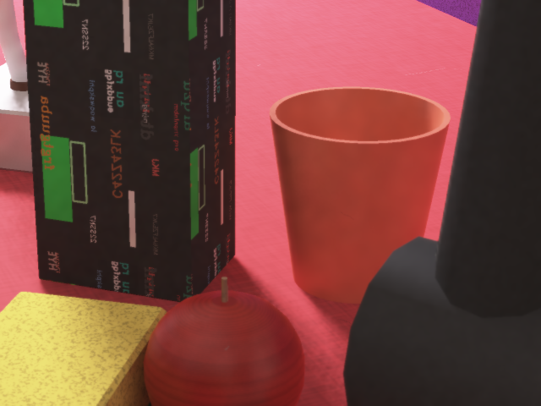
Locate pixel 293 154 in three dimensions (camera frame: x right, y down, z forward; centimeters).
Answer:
(1.1, -2.4, 65.6)

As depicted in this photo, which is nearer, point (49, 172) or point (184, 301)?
point (184, 301)

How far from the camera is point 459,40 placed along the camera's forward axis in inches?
45.47

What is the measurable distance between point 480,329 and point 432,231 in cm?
41.4

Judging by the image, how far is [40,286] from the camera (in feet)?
2.28

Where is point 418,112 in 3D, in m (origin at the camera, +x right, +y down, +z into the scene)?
(0.077, -0.047, 0.703)

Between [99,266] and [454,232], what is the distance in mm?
351

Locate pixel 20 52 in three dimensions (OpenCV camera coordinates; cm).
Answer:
(-16.1, -9.7, 87.2)

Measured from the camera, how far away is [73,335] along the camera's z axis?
56.2 cm

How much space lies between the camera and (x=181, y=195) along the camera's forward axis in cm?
65.7

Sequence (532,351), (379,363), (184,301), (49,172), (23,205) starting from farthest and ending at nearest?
1. (23,205)
2. (49,172)
3. (184,301)
4. (379,363)
5. (532,351)

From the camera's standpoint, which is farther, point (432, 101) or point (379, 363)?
point (432, 101)

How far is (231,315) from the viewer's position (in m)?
0.54

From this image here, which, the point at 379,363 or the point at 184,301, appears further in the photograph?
the point at 184,301

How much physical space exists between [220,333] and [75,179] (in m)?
0.18

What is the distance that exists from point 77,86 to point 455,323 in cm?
33.8

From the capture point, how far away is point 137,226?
2.204 feet

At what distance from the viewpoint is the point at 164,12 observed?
2.053 feet

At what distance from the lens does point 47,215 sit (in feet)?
2.25

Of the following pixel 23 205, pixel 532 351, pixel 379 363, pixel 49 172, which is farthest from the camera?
pixel 23 205

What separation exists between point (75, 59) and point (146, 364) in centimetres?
17.5

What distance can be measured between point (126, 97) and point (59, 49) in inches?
1.57

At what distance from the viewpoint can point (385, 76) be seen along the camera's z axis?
41.42 inches
